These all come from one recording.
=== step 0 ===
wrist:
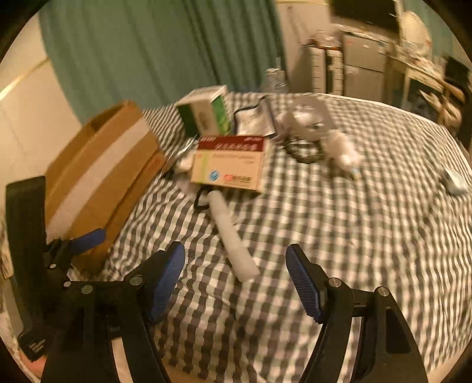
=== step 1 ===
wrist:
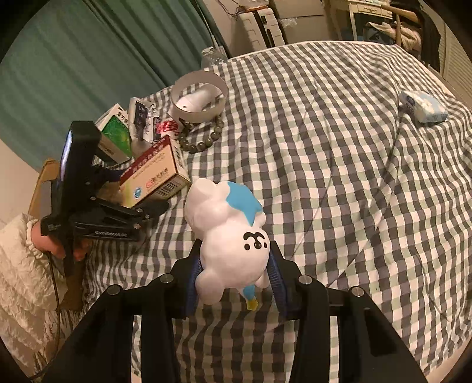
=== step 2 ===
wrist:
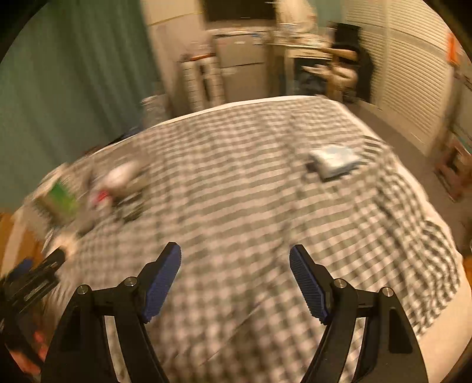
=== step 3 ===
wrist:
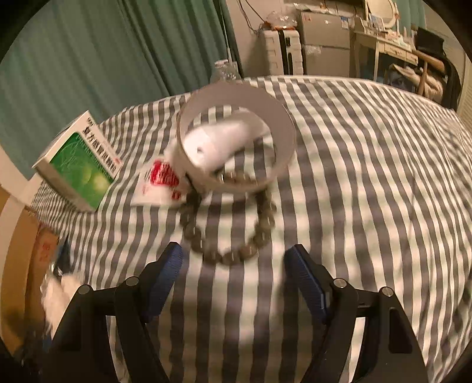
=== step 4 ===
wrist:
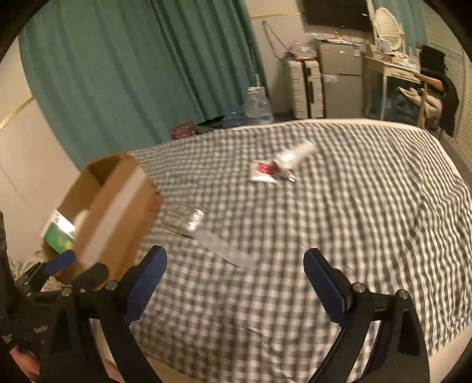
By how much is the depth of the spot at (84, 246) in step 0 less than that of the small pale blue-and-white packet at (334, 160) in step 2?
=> 0.079 m.
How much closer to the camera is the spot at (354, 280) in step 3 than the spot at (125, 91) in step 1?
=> 1.195 m.
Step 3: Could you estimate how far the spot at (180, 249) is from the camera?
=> 0.110 m.
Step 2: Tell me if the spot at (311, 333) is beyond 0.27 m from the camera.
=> No.
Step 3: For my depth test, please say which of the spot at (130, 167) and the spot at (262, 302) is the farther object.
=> The spot at (130, 167).
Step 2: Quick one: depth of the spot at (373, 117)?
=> 1.521 m.
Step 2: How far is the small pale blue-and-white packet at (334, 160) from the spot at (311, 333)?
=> 0.222 m.
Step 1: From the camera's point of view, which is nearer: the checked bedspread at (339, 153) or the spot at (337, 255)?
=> The spot at (337, 255).
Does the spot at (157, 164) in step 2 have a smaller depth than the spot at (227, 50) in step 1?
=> Yes.
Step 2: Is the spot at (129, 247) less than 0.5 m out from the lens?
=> Yes.
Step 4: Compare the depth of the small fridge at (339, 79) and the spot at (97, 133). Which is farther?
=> The small fridge at (339, 79).
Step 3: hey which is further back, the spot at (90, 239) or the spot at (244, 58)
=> The spot at (244, 58).
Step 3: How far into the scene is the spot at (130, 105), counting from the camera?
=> 1.273 m.
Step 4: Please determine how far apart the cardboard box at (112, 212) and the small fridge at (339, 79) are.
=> 1.775 m.
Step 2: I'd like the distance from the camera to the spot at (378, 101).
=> 1.403 m.
